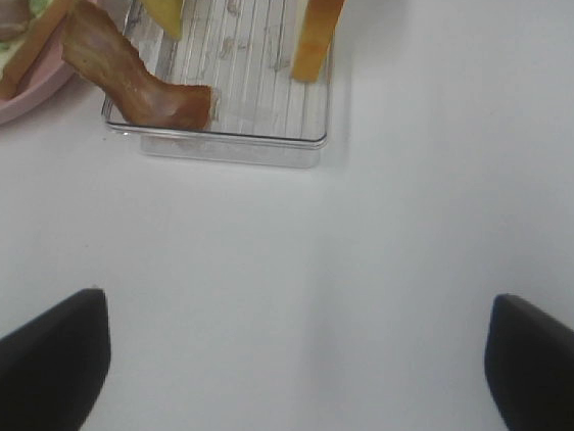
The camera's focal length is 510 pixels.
How far away from the viewer does the spot at pixel (380,59) sit, in millimeters? Leave out the unit. 368
How far away from the viewer does the spot at pixel (329,293) sit, in millimeters? Leave out the unit. 315
How far away from the viewer does the spot at pixel (27,120) sit, in millimeters? Leave out the unit. 353
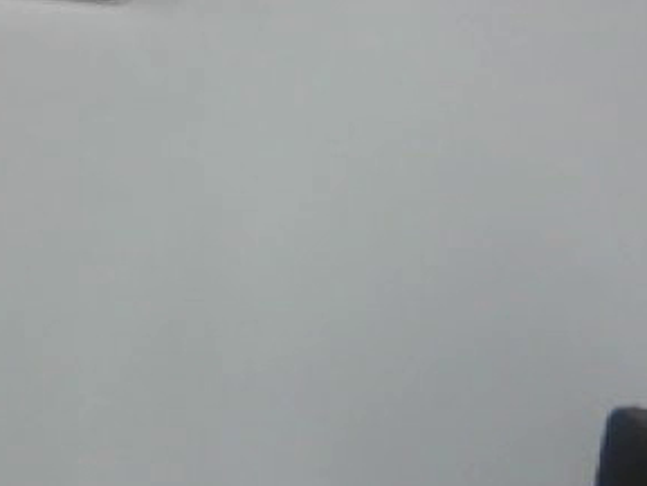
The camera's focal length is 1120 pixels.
How far away from the viewer does the spot at pixel (263,82) sit, in millimeters? Leave out the unit. 429
How far away from the viewer does the spot at pixel (414,246) sit, in millimeters? Leave out the unit. 403
How far away from the viewer does the spot at pixel (277,226) sit, in millimeters? Leave out the unit. 396
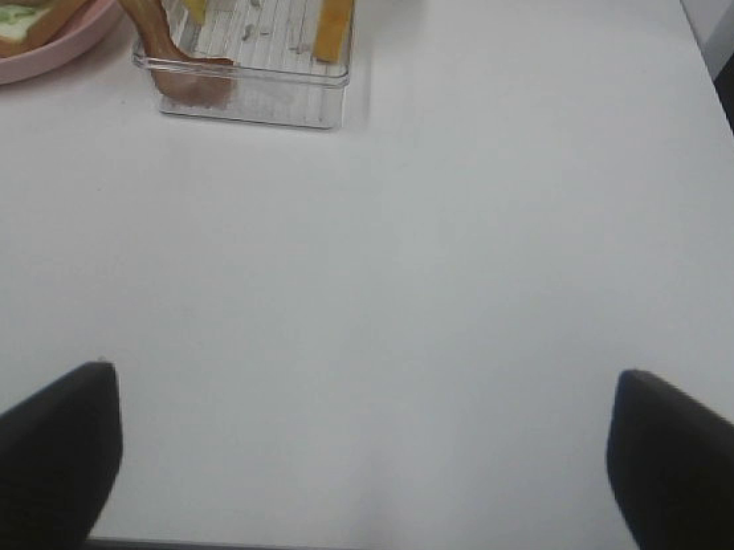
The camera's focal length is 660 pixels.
How far away from the viewer does the spot at pixel (285,60) sit, in millimeters? Leave out the unit. 474
How far away from the viewer does the spot at pixel (425,65) sit, in millimeters? Leave out the unit. 485
How far away from the viewer does the spot at pixel (25,424) sit, in millimeters? Leave out the unit. 92
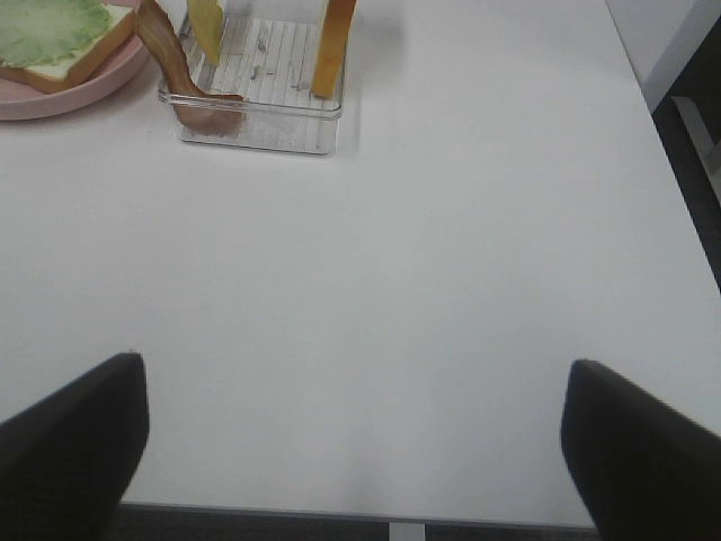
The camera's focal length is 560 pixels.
How far away from the viewer does the spot at pixel (519,463) sit, in millimeters? Leave out the unit. 328
How far away from the viewer does the spot at pixel (61,417) sit, in millimeters? Leave out the unit. 87
How far away from the viewer does the spot at pixel (713,200) sit, in millimeters? Leave out the unit. 1376
